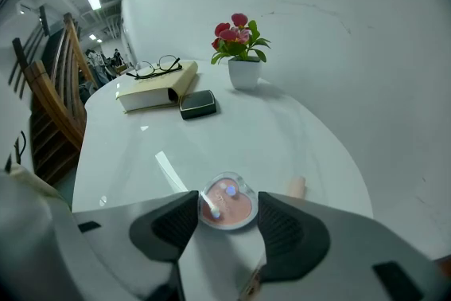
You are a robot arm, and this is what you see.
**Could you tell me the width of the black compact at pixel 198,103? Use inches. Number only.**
2.6

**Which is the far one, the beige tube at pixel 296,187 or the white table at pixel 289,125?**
white table

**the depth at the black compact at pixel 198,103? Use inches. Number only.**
8.3

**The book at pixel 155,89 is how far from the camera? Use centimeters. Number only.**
21.7

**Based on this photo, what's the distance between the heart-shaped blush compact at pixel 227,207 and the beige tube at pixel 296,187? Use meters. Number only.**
0.074

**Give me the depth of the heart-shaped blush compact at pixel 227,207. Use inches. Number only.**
4.1

